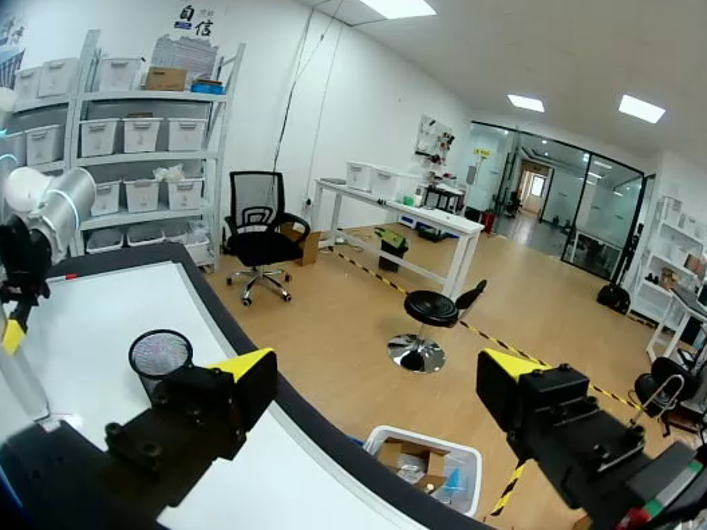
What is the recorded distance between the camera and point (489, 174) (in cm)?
530.5

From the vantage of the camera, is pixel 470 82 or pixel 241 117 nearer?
pixel 241 117

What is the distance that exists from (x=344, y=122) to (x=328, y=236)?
141.2cm

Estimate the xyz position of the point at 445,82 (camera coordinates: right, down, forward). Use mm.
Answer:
(1592, -3247, 4060)

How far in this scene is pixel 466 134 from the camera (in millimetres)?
5326

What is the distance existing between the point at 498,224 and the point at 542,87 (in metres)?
3.21

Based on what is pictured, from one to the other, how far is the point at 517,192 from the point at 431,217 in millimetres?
4421

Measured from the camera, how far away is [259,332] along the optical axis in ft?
5.46

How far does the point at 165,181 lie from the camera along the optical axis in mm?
1605

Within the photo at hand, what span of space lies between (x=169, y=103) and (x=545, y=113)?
5.70 metres

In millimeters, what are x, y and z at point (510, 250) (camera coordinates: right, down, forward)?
(2791, -229, 4466)

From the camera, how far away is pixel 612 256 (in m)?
3.97

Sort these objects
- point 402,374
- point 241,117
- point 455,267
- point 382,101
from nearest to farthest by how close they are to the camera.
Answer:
point 402,374 < point 455,267 < point 241,117 < point 382,101

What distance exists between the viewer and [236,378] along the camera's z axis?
0.08 metres

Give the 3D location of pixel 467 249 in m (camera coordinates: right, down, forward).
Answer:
(0.874, -0.113, 2.034)

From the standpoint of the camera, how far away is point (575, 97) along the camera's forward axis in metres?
2.58

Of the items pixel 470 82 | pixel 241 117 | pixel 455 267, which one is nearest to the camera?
pixel 455 267

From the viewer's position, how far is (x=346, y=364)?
154.6 centimetres

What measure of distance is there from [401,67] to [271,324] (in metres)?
3.84

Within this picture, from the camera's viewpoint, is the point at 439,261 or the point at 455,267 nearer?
the point at 455,267

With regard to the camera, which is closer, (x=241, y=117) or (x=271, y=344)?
(x=271, y=344)

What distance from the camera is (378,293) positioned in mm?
2396

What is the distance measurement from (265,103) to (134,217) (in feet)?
5.39
